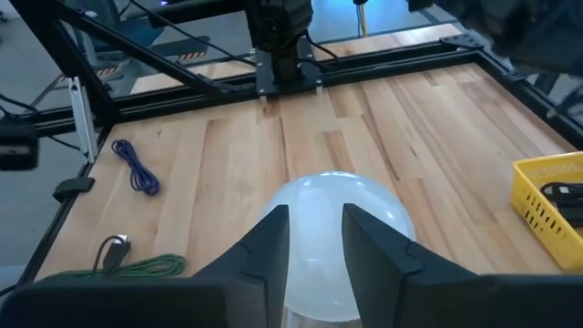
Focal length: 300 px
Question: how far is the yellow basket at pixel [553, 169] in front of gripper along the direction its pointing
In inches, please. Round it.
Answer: 8 inches.

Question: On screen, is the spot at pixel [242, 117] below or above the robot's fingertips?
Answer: Above.

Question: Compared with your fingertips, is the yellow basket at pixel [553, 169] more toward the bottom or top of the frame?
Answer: Top.

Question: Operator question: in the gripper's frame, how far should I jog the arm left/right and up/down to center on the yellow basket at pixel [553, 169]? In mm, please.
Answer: 282 millimetres right / 62 millimetres down.

